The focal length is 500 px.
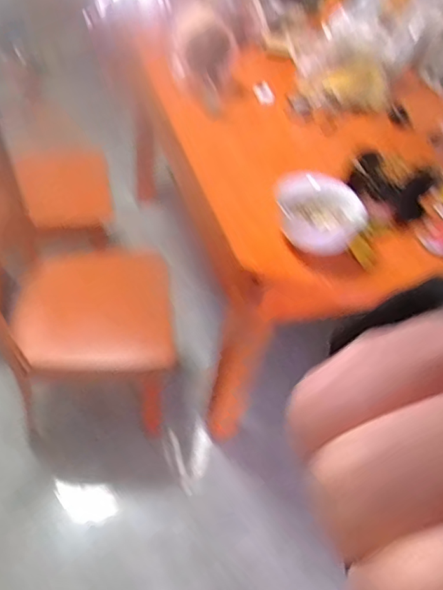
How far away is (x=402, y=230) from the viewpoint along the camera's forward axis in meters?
1.069

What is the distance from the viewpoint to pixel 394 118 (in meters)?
1.356

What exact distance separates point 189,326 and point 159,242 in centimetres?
62.2

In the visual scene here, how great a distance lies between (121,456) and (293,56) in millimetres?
1282

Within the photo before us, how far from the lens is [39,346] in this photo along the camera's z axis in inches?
48.97

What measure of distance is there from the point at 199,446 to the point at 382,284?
0.832 meters

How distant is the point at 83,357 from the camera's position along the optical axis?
1.257m

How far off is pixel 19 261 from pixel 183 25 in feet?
2.463

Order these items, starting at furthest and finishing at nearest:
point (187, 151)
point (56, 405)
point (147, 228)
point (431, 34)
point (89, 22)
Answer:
1. point (147, 228)
2. point (89, 22)
3. point (431, 34)
4. point (56, 405)
5. point (187, 151)

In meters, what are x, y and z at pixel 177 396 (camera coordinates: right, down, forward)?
(-0.136, 0.310, 1.522)

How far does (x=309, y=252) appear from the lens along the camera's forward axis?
3.328ft

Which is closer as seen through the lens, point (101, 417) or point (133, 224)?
point (101, 417)

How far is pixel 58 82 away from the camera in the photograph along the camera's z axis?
2.066 metres

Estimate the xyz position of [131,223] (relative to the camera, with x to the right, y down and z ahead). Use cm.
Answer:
(-40.1, -31.5, 221.0)

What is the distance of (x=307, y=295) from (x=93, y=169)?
1496 mm

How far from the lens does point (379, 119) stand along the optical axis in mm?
1354

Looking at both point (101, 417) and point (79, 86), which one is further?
point (79, 86)

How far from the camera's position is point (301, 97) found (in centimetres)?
136.6

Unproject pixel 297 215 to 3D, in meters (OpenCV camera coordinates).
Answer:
(0.155, -0.162, 1.023)

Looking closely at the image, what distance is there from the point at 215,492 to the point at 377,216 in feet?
3.228

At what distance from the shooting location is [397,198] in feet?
3.514

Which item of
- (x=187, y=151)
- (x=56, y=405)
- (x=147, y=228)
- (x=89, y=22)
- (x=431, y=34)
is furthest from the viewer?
(x=147, y=228)

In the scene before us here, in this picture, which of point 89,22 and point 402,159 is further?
point 89,22
